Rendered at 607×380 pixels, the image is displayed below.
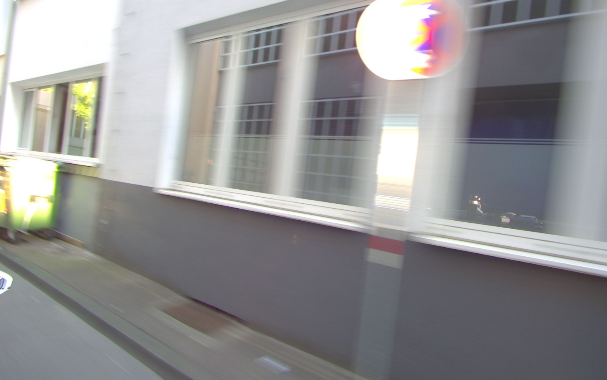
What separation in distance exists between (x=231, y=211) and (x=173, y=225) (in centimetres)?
96

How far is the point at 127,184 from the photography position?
4.47 m

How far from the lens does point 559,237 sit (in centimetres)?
203

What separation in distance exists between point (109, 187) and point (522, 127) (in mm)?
5117

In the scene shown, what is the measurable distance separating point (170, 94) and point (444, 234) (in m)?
3.62

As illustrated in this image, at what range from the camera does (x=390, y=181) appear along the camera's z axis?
7.88 feet

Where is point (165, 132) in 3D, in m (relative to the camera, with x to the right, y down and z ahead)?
(-1.81, -0.83, 4.05)

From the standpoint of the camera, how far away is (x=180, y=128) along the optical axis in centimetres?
415

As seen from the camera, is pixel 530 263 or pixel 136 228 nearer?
pixel 530 263

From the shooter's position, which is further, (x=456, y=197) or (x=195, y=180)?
(x=195, y=180)

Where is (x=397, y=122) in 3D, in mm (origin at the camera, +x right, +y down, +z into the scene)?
(701, -556, 2357)

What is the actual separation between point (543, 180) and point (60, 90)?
341 inches

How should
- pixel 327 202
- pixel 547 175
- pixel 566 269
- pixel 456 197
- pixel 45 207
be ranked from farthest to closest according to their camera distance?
pixel 45 207, pixel 327 202, pixel 456 197, pixel 547 175, pixel 566 269

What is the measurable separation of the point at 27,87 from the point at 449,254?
9.69m

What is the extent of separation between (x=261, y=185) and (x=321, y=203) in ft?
29.7

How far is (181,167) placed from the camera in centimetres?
419

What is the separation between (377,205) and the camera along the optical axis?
2.54 m

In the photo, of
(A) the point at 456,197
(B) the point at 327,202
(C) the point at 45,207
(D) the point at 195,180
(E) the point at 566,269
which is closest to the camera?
(E) the point at 566,269

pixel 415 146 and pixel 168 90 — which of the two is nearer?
pixel 415 146

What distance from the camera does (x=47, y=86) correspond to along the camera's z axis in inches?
270

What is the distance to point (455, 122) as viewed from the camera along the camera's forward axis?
241cm

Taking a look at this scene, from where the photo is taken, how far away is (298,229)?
2905 mm

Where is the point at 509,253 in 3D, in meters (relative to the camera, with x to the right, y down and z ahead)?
(1.40, 0.36, 2.14)
